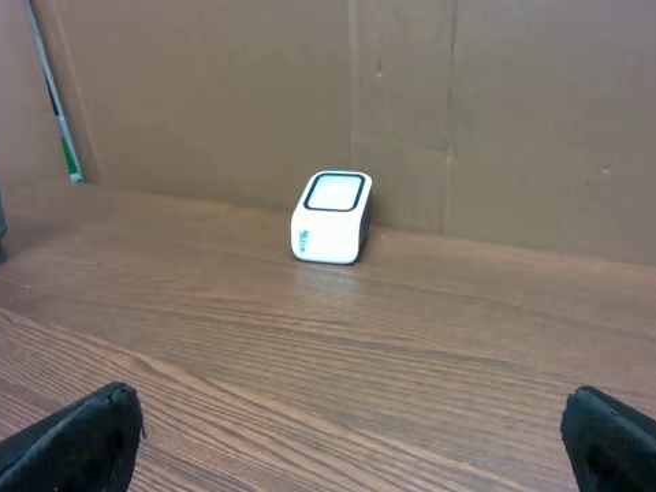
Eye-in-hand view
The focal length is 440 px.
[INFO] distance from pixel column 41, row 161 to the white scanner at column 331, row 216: 761 millimeters
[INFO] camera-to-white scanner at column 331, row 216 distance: 563 millimeters
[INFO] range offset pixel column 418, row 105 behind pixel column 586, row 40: 117 millimeters
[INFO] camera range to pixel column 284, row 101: 689 millimeters
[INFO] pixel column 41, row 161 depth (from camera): 983 millimeters
